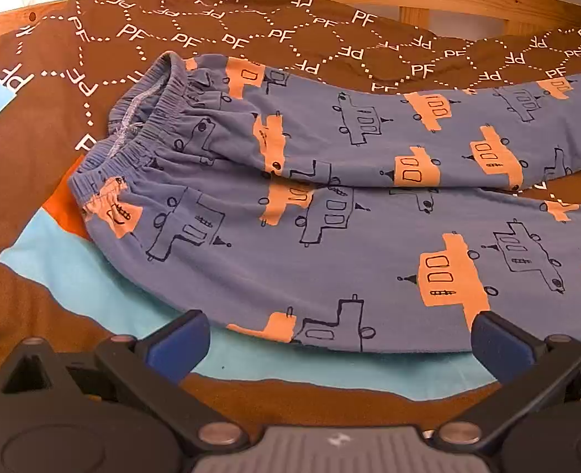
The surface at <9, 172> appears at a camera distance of 220 mm.
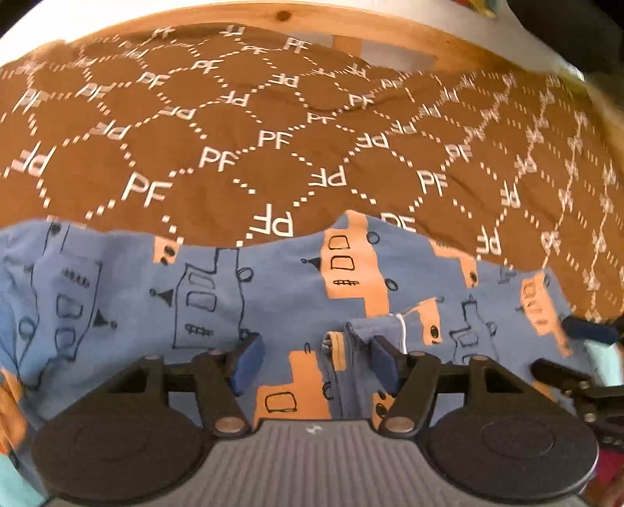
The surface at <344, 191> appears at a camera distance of 235 mm.
